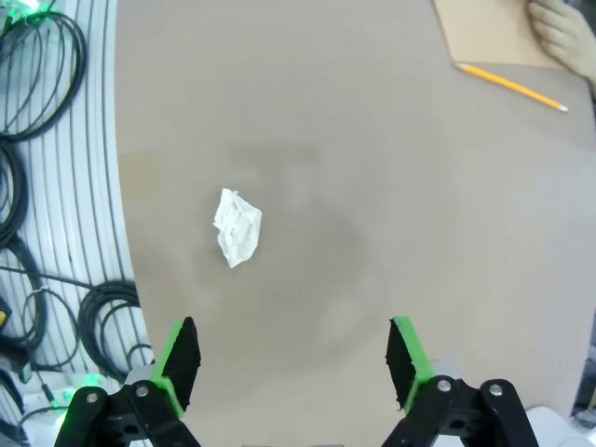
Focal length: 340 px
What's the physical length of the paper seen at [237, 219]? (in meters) 0.061
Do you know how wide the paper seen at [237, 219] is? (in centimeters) 4.0
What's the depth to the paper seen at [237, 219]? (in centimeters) 28.7
